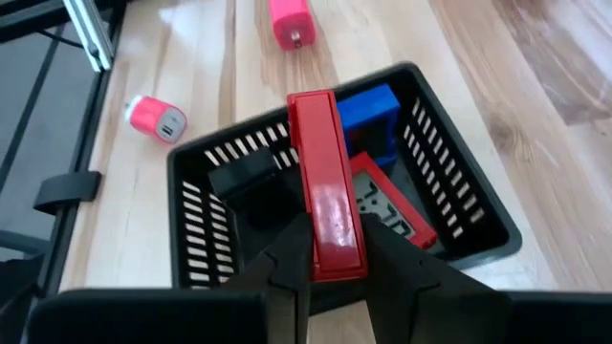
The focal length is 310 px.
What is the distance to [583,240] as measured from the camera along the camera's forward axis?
6.44 inches

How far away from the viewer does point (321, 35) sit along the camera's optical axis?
0.906 ft

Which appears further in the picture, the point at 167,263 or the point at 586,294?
the point at 167,263

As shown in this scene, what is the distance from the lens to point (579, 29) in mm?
218

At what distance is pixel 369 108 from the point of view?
0.16m

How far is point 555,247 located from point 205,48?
32.0cm

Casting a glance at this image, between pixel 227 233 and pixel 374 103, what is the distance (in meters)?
0.12

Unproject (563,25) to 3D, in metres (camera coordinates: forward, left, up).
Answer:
(0.222, -0.186, 0.107)

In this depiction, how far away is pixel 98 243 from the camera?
23.7cm

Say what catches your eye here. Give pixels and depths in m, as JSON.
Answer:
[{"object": "clock", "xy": [384, 205], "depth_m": 0.166}, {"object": "basket", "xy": [191, 200], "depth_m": 0.183}]

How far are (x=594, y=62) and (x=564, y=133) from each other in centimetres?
6.0

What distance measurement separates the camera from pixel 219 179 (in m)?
0.17

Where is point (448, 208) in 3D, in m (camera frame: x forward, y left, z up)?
(0.171, -0.079, -0.019)

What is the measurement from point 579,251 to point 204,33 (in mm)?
347

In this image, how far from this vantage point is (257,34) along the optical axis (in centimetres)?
29.7

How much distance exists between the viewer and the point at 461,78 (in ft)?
0.73

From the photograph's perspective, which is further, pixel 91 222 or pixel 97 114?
pixel 97 114

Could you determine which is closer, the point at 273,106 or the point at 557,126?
the point at 557,126
